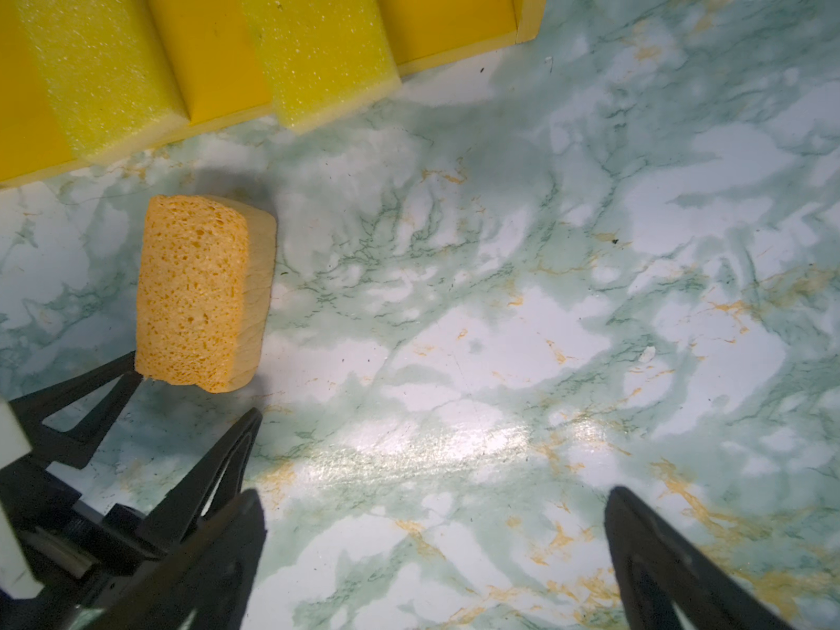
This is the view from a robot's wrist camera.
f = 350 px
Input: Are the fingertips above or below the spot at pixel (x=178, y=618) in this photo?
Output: above
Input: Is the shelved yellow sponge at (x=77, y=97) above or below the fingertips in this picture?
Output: above
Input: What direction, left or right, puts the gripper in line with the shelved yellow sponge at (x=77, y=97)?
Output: left
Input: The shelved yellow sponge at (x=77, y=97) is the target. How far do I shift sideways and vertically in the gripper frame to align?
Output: left 204 mm, up 99 mm
